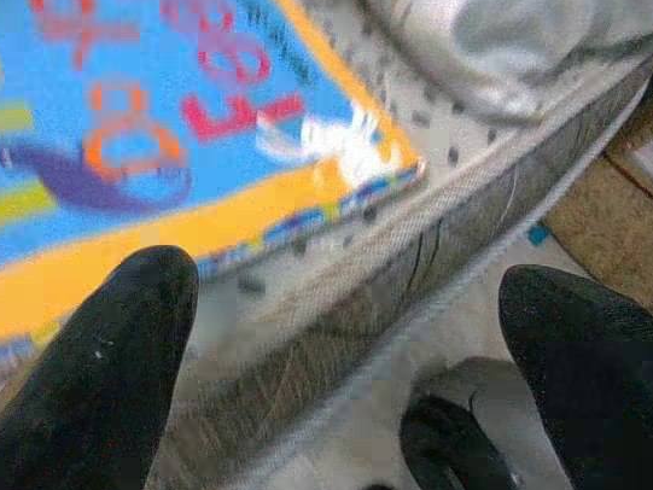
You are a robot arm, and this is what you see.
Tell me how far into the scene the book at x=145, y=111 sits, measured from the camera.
14.9 cm from the camera.
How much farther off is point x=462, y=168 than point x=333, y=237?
About 4.1 cm.
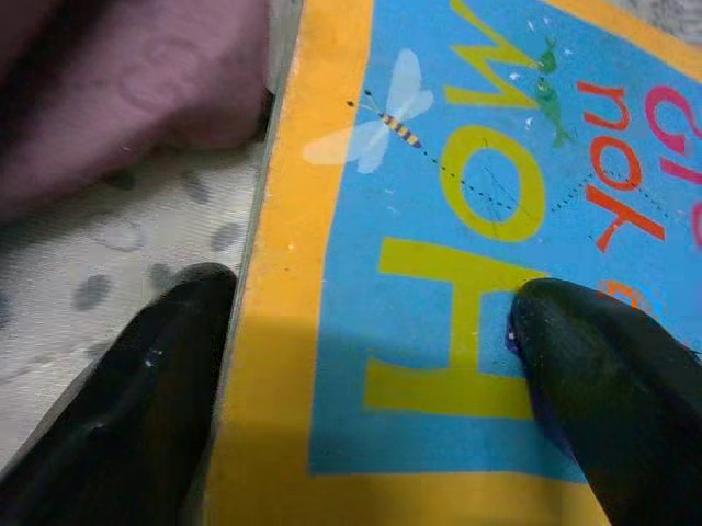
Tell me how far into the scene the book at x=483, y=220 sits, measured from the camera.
10.8 cm from the camera.
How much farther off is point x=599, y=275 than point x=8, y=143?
About 4.3 cm.
